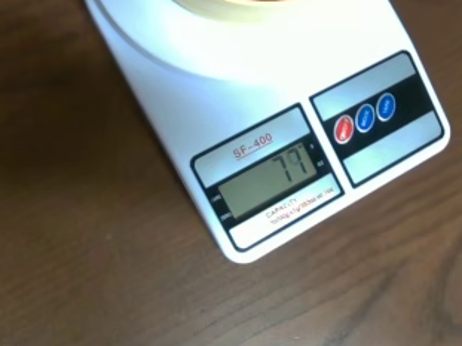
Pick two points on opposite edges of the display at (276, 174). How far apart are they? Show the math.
True span ≈ 5.0 cm
Opposite edges: (226, 202), (308, 157)
Apparent span = sqrt((308 - 226)^2 + (202 - 157)^2) = 94 px
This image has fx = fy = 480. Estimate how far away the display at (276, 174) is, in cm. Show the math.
Distance from the camera = focal length * true span / apparent span = 480 * 5.0 / 94 = 25.5 cm
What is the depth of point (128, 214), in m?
0.26
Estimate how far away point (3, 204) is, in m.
0.24
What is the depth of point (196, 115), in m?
0.24
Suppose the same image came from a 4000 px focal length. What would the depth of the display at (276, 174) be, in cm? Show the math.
Distance from the camera = focal length * true span / apparent span = 4000 * 5.0 / 94 = 212.8 cm
